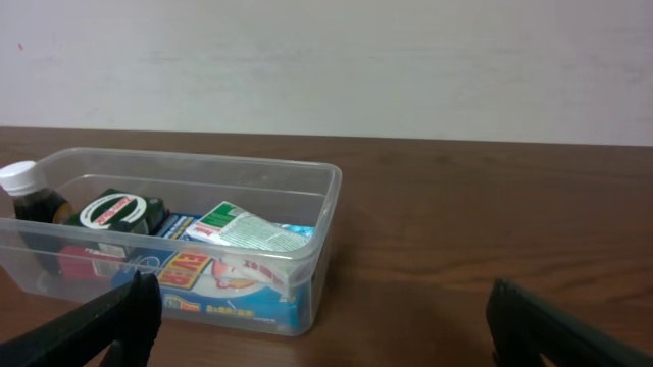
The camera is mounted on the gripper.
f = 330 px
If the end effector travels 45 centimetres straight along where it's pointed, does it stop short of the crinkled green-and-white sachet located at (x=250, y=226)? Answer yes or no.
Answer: No.
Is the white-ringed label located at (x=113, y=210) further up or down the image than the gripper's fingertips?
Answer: Up.
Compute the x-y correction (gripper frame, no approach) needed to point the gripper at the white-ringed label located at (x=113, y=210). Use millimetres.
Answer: Left 200 millimetres, then down 83 millimetres.
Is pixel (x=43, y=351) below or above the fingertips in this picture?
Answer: Below.
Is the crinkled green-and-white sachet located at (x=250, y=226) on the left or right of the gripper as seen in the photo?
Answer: Left.
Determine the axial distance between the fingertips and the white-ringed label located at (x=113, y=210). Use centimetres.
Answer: 19.9 centimetres.
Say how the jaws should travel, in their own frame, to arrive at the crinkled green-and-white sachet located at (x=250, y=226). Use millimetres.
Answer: Left 67 millimetres, then down 89 millimetres, then forward 181 millimetres.
